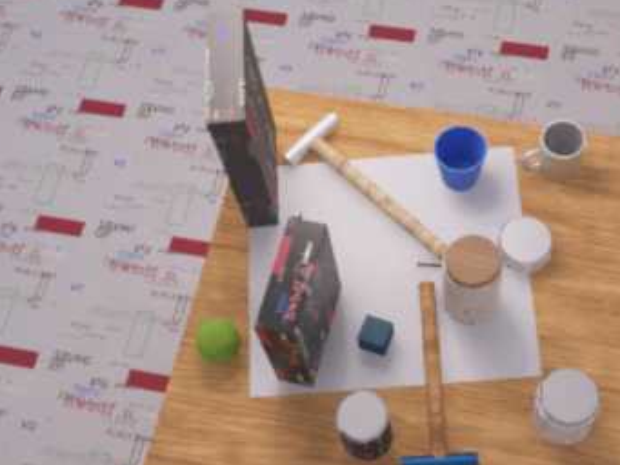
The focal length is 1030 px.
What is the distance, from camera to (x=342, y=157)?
5.550ft

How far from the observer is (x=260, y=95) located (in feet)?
5.237

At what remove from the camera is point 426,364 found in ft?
4.951

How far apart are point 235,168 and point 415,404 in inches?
17.16

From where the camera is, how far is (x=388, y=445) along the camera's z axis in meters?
1.460

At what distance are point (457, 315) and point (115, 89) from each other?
1.391 meters

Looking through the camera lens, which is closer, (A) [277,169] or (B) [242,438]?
(B) [242,438]

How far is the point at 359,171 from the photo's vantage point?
1673mm

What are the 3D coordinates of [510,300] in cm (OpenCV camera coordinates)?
(30.7, 10.4, 156.2)

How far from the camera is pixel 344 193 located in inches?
66.27

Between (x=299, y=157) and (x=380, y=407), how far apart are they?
491 mm

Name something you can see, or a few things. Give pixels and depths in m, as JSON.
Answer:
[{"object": "can", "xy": [524, 244], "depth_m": 1.563}, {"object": "cup", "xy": [460, 155], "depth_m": 1.670}, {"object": "jar", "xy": [471, 280], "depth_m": 1.421}]

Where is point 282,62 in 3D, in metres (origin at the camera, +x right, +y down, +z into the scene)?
(-0.066, -0.422, 2.604)

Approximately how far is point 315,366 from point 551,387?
352 millimetres

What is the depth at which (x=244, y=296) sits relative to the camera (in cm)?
162.1

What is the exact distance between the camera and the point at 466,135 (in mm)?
1629
